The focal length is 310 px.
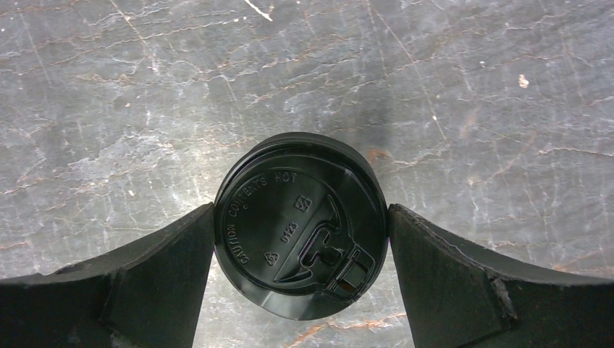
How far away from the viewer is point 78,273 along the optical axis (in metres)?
0.070

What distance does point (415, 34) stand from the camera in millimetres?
239

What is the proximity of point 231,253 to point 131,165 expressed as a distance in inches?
6.74

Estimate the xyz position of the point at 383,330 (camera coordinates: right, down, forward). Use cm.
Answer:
(6.9, 13.7, 27.5)

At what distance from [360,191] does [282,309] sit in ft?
0.232

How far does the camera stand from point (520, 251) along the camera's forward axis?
25.8cm

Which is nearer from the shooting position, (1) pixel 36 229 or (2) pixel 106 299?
(2) pixel 106 299

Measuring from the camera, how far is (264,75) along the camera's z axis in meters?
0.250

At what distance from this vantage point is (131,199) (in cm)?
27.2

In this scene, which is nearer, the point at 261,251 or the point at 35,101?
the point at 261,251

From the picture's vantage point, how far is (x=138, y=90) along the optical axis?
259 millimetres

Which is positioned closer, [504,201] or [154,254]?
[154,254]

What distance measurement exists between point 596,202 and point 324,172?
252 millimetres

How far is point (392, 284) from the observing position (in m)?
0.268

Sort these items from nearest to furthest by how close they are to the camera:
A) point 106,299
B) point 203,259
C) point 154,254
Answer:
1. point 106,299
2. point 154,254
3. point 203,259

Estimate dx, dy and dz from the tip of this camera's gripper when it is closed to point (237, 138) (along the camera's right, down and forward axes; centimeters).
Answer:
(-5.5, -4.7, 10.9)

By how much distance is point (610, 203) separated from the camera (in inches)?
9.76

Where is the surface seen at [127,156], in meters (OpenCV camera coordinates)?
(-0.153, -0.016, 0.267)

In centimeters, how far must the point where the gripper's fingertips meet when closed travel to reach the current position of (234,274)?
4.5

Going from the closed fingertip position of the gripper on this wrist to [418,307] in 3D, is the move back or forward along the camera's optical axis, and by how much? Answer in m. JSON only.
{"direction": "back", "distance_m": 0.039}

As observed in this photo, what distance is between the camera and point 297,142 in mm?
142

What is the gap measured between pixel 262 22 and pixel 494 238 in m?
0.257

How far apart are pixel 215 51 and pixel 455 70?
19.0 centimetres

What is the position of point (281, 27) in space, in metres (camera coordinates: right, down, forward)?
(-0.019, -0.115, 0.245)

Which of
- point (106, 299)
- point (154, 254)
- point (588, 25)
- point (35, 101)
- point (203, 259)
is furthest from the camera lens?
point (35, 101)

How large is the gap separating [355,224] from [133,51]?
23.4 centimetres

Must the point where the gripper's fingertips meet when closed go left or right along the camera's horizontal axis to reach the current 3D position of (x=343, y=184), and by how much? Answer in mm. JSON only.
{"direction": "right", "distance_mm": 18}
